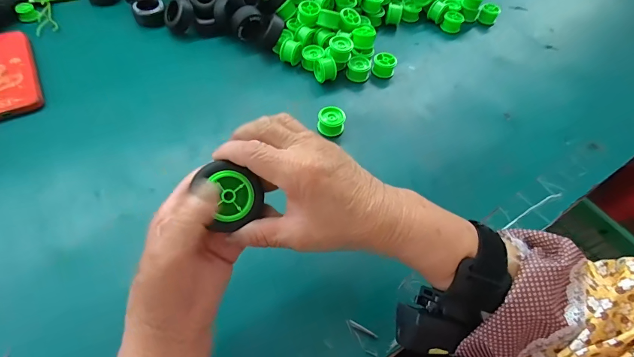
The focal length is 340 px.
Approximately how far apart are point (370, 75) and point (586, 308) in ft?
1.249

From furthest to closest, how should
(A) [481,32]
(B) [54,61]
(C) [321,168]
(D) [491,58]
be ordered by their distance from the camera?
(A) [481,32]
(D) [491,58]
(B) [54,61]
(C) [321,168]

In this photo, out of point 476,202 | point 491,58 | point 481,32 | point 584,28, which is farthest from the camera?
point 584,28

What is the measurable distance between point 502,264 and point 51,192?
0.424 metres

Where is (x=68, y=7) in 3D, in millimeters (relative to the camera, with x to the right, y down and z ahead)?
(-396, -272, 534)

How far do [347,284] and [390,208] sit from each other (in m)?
0.134

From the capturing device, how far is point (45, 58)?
0.457m

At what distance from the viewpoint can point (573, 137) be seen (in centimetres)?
46.6

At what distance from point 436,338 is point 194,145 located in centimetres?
32.3

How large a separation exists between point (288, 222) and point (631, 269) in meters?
0.236

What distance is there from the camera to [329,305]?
313mm

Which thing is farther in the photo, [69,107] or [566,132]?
[566,132]

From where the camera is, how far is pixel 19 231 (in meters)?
0.325

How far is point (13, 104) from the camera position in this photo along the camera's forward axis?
1.318 ft

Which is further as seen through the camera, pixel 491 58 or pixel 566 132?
pixel 491 58

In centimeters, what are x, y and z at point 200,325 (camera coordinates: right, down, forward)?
(-7.9, 9.9, 22.7)

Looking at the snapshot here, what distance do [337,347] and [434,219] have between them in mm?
149

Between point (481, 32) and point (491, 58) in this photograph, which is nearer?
point (491, 58)

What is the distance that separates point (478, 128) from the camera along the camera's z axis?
457 mm

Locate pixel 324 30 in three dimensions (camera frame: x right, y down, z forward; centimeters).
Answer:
(1.1, -22.1, 50.1)

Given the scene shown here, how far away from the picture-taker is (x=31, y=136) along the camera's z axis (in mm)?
389

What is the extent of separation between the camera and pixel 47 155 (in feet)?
1.228

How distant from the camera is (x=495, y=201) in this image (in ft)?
1.313
